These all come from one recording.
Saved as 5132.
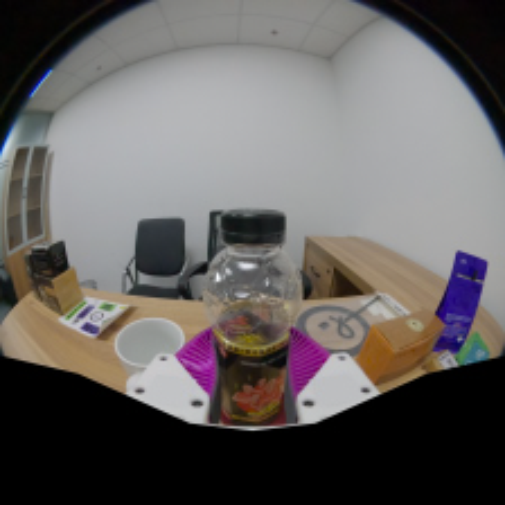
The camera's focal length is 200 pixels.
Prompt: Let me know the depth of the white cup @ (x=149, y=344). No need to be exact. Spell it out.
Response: twenty-two centimetres

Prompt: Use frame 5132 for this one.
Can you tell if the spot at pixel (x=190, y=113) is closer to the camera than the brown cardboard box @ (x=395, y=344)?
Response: no

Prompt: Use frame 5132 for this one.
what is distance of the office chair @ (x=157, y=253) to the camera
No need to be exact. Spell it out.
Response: one hundred twenty-three centimetres

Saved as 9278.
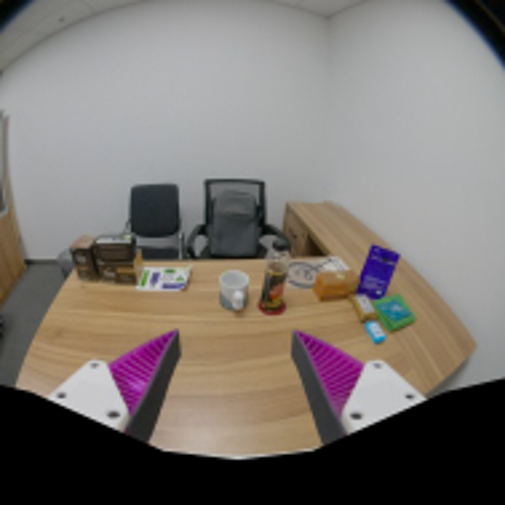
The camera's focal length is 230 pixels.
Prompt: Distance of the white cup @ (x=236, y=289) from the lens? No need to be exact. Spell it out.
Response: sixty-six centimetres

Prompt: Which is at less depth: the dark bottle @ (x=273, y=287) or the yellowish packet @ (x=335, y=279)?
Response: the dark bottle

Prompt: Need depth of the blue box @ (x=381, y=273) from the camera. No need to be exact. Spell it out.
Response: seventy-six centimetres

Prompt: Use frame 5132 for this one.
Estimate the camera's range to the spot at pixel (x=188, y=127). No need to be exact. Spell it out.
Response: one hundred twenty-seven centimetres

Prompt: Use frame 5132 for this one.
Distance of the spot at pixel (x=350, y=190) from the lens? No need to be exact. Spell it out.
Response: one hundred forty centimetres

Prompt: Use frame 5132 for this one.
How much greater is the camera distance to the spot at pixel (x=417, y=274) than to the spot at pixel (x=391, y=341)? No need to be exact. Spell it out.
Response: forty-one centimetres

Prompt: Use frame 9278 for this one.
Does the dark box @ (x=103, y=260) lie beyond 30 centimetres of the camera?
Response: yes

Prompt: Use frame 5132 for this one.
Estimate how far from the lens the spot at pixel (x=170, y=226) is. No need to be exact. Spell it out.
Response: one hundred twenty-four centimetres

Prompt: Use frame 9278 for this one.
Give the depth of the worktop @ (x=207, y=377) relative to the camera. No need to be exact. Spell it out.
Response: forty-nine centimetres

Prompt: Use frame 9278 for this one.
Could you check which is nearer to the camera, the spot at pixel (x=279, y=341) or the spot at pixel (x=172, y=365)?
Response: the spot at pixel (x=172, y=365)

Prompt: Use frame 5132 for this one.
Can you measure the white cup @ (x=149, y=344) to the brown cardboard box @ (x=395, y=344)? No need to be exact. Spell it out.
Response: thirty-two centimetres

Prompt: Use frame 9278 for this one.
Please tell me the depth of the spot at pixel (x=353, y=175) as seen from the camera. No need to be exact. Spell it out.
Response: one hundred fifty-five centimetres

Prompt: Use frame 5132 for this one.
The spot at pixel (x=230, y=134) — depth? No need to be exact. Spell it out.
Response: one hundred thirty-one centimetres

